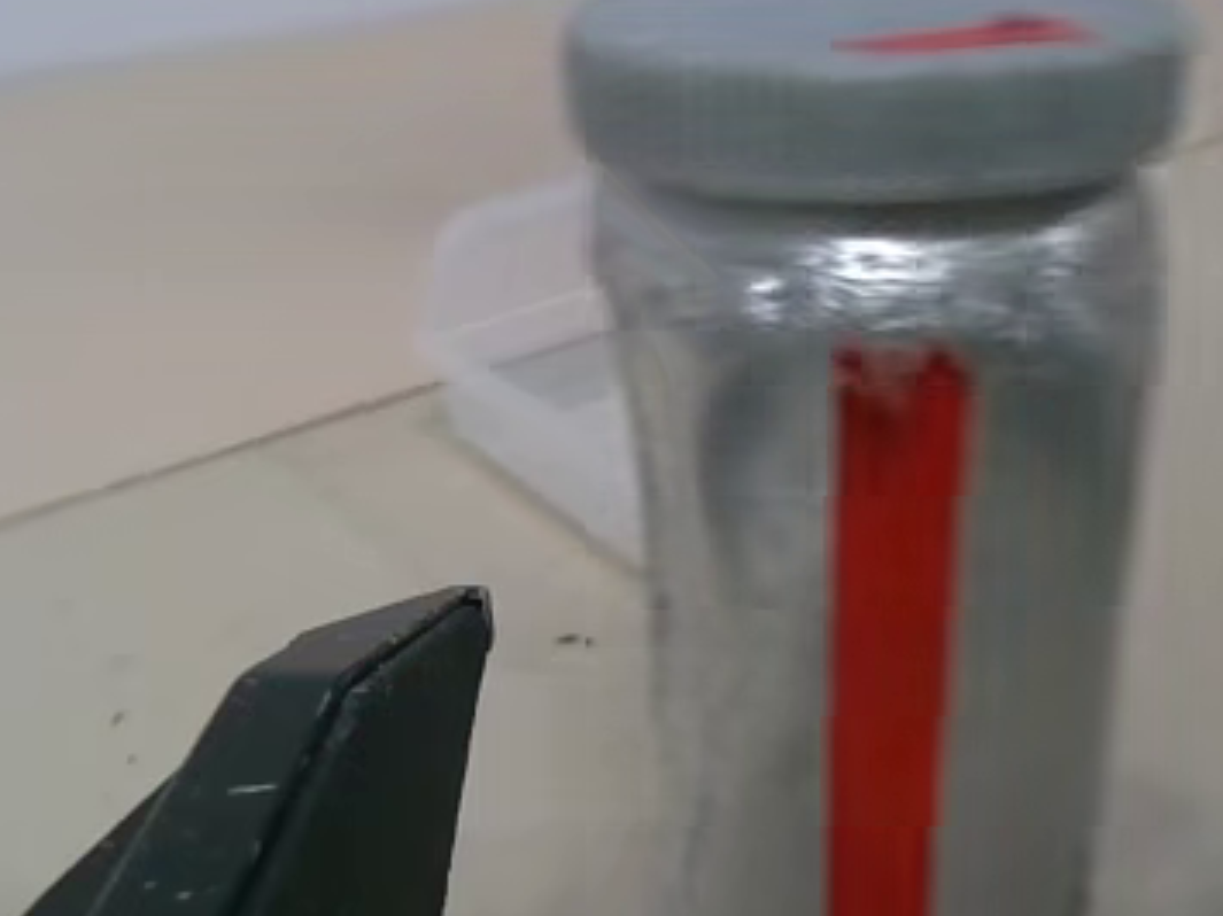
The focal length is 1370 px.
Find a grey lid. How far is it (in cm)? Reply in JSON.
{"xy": [787, 77], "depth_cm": 8.9}
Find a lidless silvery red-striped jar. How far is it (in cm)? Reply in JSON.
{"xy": [880, 259], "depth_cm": 9.4}
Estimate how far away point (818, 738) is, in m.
0.115
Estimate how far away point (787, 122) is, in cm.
9.0
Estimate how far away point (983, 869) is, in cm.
12.6
